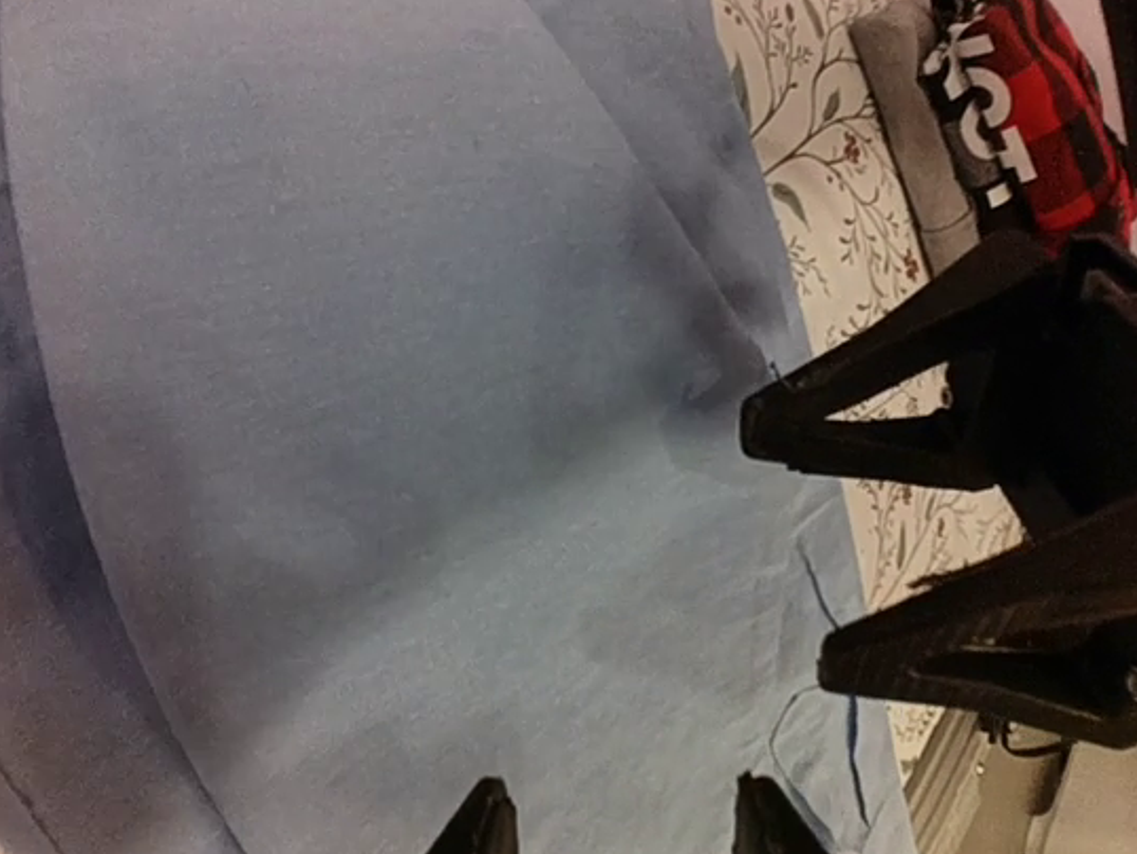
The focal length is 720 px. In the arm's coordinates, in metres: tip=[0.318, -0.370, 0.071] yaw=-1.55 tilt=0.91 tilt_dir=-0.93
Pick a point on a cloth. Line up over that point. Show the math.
Cloth: pixel (383, 514)
Going straight down, the gripper lands at: (428, 712)
Error right in the image ≈ -0.010 m
Error up in the image ≈ 0.039 m
Image right, in the arm's axes = (cos(yaw), sin(yaw)) = (cos(-1.55), sin(-1.55)) = (0.021, -1.000)
Image up, in the arm's axes = (-sin(yaw), cos(yaw)) = (1.000, 0.021)
Move = error right × image right + error up × image up = -0.010 × (0.021, -1.000) + 0.039 × (1.000, 0.021) = (0.039, 0.011) m
Goal = tip + move = (0.318, -0.370) + (0.039, 0.011) = (0.357, -0.359) m
Distance to move = √(0.039² + 0.011²) = 0.041 m
Lined up before the move (within 0.02 m)? 0.041 ≥ 0.02, so no
